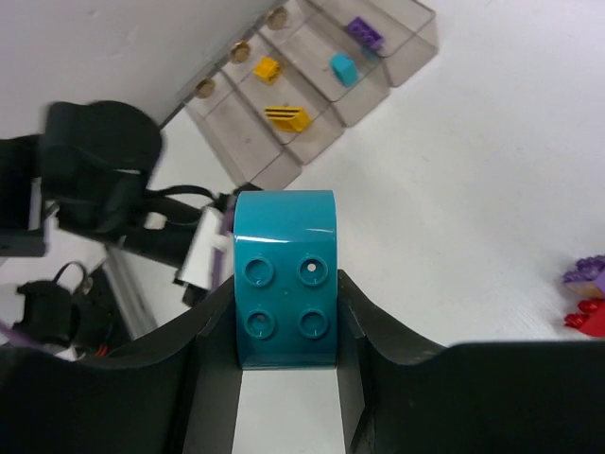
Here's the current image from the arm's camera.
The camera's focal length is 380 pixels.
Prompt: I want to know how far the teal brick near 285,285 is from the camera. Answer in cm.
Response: 11.6 cm

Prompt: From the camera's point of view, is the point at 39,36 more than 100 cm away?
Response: nope

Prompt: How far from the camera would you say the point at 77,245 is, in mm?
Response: 669 mm

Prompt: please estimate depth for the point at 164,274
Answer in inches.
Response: 22.3 in

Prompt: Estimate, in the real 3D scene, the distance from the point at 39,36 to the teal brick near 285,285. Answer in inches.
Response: 25.5 in

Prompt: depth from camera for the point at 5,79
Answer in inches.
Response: 21.8 in

